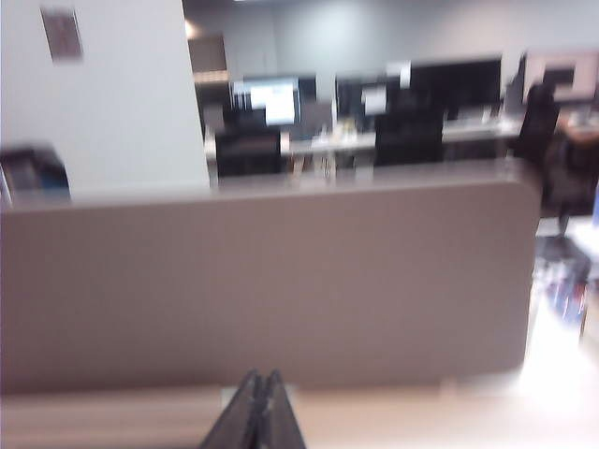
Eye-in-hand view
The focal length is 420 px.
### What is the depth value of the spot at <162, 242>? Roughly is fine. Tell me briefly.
The spot at <162, 242> is at a depth of 21 in.

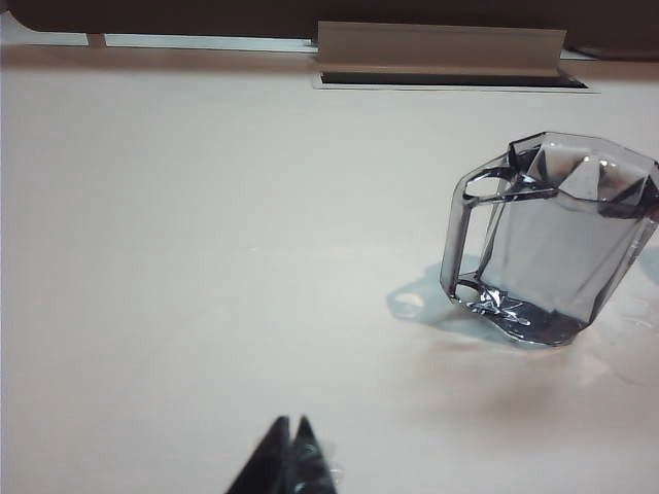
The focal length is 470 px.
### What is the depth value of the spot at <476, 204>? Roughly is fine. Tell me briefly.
The spot at <476, 204> is at a depth of 9 in.

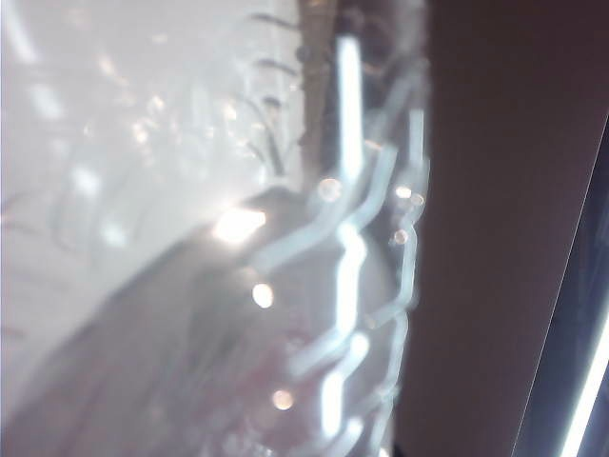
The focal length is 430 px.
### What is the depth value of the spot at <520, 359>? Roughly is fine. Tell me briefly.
The spot at <520, 359> is at a depth of 20 in.

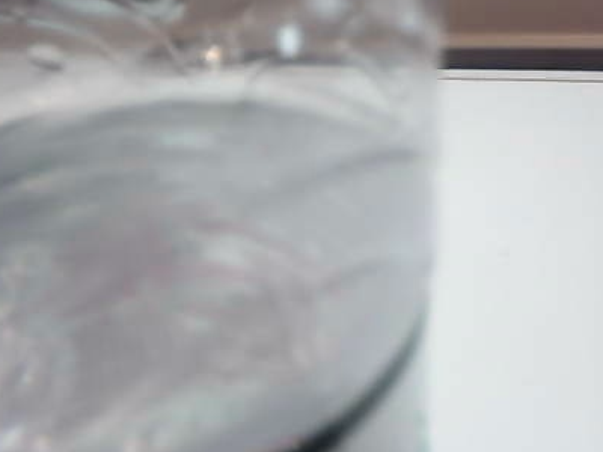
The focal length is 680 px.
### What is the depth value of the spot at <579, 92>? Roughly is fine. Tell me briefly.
The spot at <579, 92> is at a depth of 16 in.

